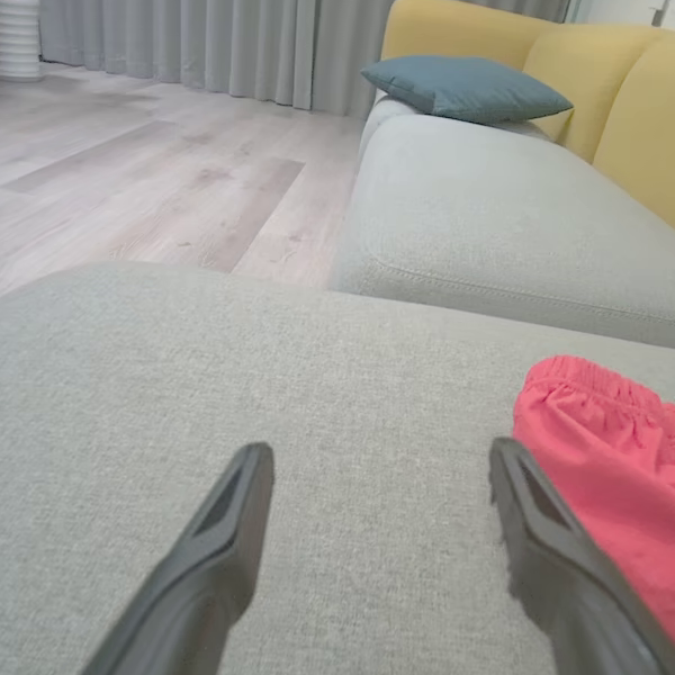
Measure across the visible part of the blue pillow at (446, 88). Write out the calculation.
Physical size ~ 55.1 cm
Endpoints: (375, 86), (560, 93)
Apparent size = sqrt((560 - 375)**2 + (93 - 86)**2) = 185 px
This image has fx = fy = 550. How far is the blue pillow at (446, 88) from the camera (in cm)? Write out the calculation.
Distance = focal length * physical size / apparent size = 550 * 55.1 / 185 = 163.8 cm
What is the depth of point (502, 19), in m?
2.408
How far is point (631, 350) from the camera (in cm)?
43.4
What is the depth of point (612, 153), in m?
1.371
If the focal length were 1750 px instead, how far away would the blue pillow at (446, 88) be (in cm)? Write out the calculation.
Distance = focal length * physical size / apparent size = 1750 * 55.1 / 185 = 521.2 cm
